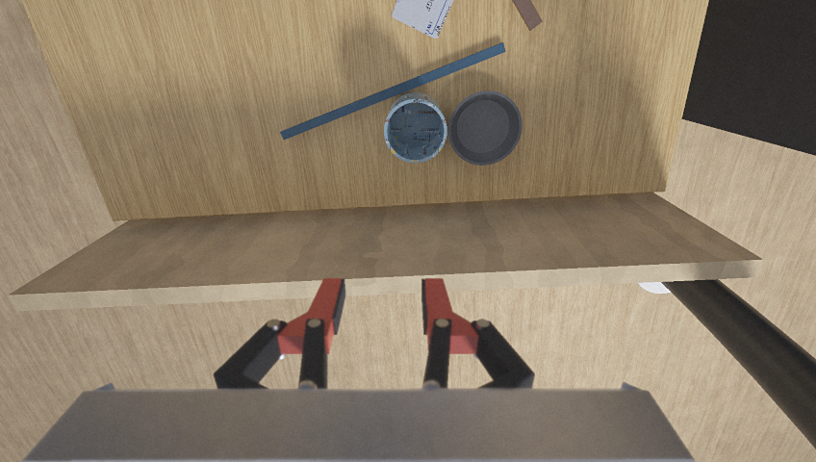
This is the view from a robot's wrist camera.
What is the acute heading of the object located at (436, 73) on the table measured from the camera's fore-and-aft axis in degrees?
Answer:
68°
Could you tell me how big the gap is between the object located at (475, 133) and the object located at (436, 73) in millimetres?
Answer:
30 mm
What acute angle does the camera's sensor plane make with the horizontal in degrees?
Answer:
25°
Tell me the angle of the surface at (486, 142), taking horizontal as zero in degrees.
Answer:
0°
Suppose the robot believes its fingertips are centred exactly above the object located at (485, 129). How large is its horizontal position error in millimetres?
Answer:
97 mm
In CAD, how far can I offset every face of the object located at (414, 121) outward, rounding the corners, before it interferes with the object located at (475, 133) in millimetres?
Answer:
5 mm
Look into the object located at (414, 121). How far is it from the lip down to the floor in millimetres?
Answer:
59 mm
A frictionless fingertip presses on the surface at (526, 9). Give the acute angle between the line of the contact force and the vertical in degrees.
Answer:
1°
